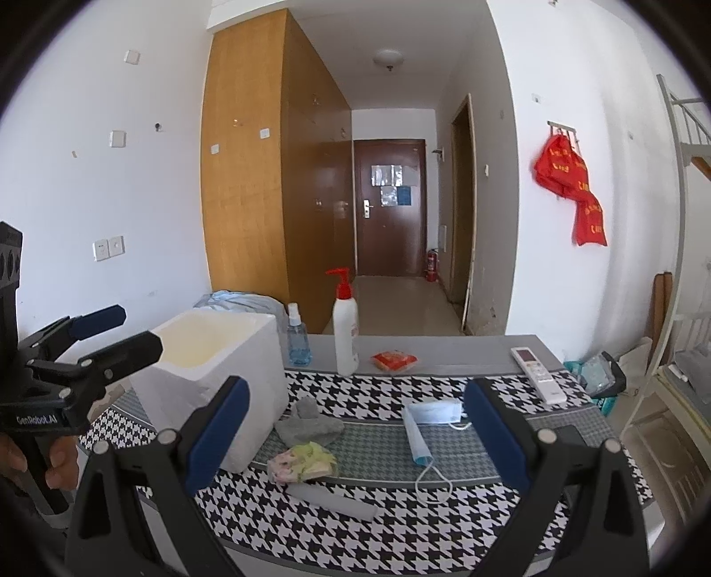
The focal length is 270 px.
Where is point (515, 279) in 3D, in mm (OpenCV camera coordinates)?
(840, -120, 1260)

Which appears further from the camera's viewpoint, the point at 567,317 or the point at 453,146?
the point at 453,146

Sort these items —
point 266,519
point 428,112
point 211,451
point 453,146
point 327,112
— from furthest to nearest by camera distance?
point 428,112 → point 453,146 → point 327,112 → point 266,519 → point 211,451

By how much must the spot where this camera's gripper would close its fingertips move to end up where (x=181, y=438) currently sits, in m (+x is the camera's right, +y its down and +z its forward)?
(-0.056, 0.006, -0.065)

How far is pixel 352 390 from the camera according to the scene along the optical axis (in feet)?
1.520

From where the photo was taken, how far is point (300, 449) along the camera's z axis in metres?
0.302

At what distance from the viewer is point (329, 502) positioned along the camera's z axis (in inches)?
9.64

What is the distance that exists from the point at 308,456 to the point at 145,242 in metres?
1.362

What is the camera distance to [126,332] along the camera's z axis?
0.956m

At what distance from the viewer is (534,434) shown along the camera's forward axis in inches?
2.53

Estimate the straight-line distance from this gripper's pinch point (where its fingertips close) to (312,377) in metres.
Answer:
0.396

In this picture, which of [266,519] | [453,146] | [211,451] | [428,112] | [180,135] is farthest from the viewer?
[428,112]

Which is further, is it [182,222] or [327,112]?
[327,112]

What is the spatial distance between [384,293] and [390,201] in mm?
1371

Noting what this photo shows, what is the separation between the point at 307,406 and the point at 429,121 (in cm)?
406.4

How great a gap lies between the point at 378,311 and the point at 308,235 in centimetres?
119.8

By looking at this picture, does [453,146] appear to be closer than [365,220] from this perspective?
Yes

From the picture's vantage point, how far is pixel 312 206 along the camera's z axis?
194.4cm

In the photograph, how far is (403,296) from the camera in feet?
10.402

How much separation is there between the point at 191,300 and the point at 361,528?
1.630 meters

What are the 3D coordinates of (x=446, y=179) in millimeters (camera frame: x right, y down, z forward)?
(1086, -1479, 2912)

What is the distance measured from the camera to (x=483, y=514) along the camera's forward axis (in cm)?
21.1

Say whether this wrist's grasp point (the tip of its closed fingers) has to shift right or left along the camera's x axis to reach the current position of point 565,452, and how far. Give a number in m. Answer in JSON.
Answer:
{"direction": "right", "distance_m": 0.060}

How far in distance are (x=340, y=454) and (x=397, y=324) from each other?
7.177 feet

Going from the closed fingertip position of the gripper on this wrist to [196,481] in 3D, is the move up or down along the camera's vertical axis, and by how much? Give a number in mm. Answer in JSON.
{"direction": "down", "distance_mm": 17}

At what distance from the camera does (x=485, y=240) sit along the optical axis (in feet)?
5.577

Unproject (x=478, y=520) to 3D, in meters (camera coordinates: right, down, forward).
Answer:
(0.136, 0.243, 0.205)
